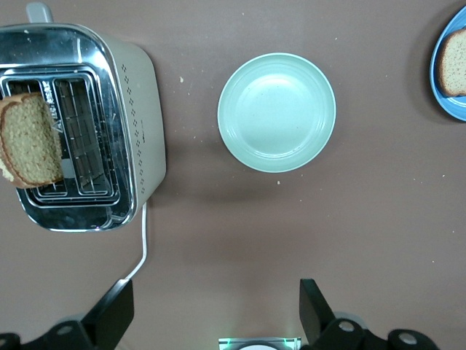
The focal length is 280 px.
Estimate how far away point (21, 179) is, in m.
0.309
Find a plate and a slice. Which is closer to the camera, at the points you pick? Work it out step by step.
Plate: at (277, 107), depth ≈ 48.7 cm
Slice: at (30, 142), depth ≈ 31.9 cm
Comparison: 31.9 < 48.7
Answer: slice
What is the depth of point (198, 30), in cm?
45.6
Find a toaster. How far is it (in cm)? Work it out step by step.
Location: (96, 80)
Edges: (70, 24), (96, 230)
Size in the image = sqrt((96 - 70)^2 + (230 - 24)^2) = 208 px
Actual size ≈ 24.3 cm
Depth = focal length * actual size / size in the image = 280 * 24.3 / 208 = 32.7 cm
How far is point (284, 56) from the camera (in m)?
0.449
